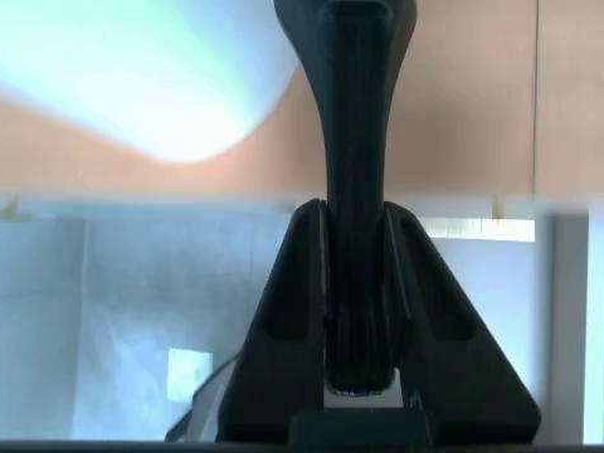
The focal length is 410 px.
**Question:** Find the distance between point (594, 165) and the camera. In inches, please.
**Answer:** 7.9 in

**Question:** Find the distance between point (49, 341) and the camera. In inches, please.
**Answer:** 45.5 in

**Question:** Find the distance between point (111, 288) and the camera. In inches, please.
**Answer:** 47.7 in

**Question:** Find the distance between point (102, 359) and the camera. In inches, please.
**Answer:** 48.4 in

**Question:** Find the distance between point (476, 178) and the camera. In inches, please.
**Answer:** 8.5 in

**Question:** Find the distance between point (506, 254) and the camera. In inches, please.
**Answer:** 21.3 in

